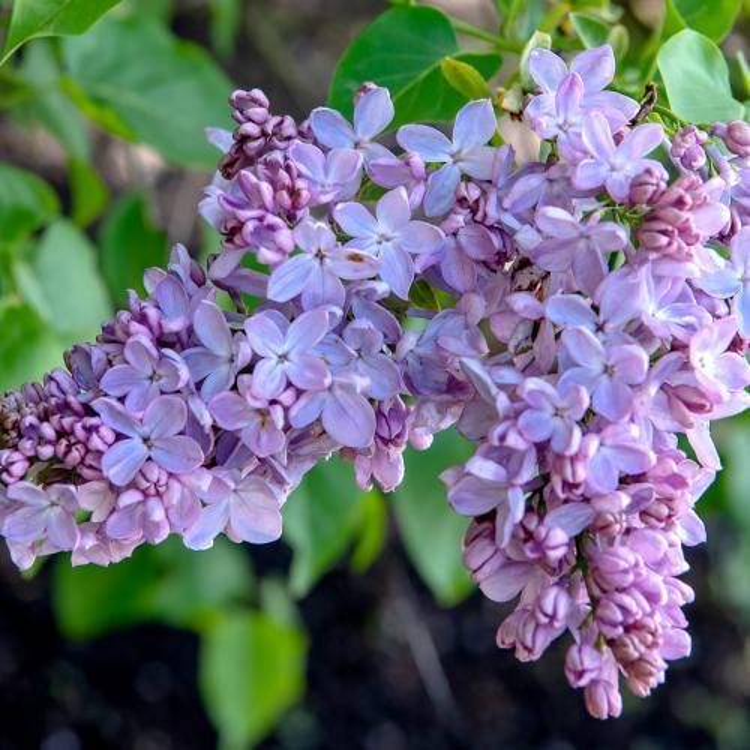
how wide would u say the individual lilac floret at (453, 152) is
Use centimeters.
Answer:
2 centimetres
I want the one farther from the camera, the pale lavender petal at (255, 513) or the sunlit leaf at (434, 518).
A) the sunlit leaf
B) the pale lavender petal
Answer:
A
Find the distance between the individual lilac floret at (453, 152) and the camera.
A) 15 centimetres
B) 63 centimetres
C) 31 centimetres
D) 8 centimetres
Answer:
C
